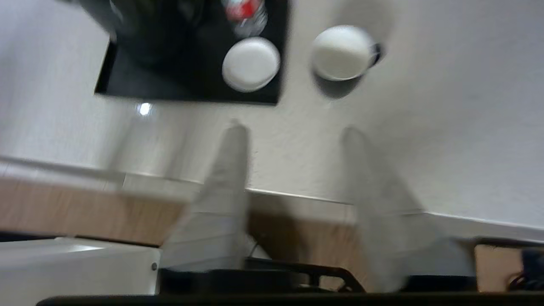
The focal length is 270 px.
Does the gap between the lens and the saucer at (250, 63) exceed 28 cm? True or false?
True

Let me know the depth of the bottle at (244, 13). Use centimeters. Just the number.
45.8

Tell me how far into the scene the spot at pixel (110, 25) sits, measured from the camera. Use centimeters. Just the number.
43.1

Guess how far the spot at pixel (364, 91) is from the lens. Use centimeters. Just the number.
46.8

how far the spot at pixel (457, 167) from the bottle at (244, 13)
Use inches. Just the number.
16.6

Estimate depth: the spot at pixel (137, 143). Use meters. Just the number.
0.497

